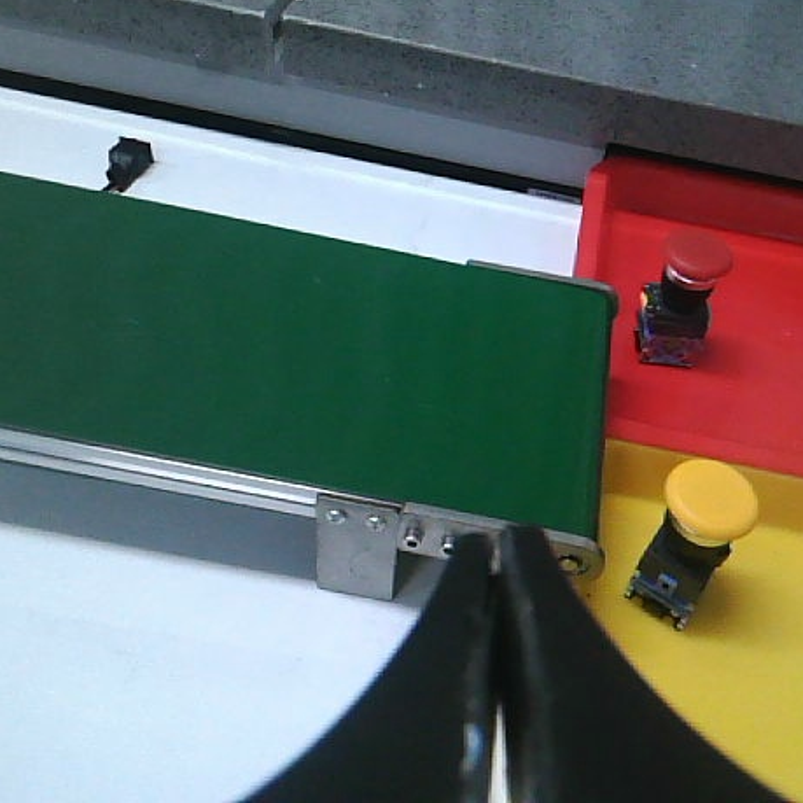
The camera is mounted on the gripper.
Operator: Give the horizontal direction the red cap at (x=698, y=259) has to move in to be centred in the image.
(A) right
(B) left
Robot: B
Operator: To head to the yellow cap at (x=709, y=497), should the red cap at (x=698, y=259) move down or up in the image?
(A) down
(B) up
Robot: A
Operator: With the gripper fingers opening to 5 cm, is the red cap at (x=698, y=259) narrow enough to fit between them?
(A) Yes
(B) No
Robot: A
